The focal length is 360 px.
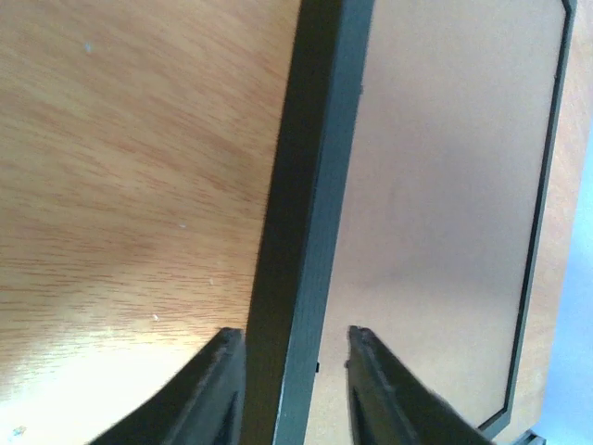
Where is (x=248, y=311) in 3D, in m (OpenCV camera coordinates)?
(-0.019, 0.038, 0.151)

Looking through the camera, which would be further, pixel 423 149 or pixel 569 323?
pixel 569 323

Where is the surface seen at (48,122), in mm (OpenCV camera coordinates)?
(-66, -26, 97)

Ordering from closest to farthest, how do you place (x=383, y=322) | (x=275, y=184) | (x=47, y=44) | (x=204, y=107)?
(x=47, y=44) < (x=204, y=107) < (x=275, y=184) < (x=383, y=322)

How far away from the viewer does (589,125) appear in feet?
2.016

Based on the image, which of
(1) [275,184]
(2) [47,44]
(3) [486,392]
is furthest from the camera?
(3) [486,392]

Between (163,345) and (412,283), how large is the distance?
0.148 meters

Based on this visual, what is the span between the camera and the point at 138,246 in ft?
0.385

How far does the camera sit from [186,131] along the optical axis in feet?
0.407

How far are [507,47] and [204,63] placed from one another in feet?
0.834

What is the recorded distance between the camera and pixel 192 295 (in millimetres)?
132

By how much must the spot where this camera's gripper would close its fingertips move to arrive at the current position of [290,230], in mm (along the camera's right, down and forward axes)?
(-2, -30, 47)

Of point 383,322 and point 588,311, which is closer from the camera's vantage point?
point 383,322

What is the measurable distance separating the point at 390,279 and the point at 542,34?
28.8cm

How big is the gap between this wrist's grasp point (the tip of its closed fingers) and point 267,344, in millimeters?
52

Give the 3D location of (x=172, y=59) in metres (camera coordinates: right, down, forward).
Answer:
(-0.040, -0.052, 0.118)

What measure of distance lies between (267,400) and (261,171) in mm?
90

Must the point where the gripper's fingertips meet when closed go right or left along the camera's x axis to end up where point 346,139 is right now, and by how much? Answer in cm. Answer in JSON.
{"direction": "right", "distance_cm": 2.1}

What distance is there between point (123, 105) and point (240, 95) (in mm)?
44

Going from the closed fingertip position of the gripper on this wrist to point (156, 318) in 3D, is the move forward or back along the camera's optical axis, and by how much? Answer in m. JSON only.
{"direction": "forward", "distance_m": 0.029}

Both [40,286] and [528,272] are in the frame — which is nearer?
[40,286]

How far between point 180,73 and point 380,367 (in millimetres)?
107

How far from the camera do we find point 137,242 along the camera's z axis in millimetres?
117

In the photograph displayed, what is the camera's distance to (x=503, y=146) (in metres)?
0.289

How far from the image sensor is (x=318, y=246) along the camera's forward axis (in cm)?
14.3

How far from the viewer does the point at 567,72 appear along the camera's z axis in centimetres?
47.0

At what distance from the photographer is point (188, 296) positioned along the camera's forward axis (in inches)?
5.17
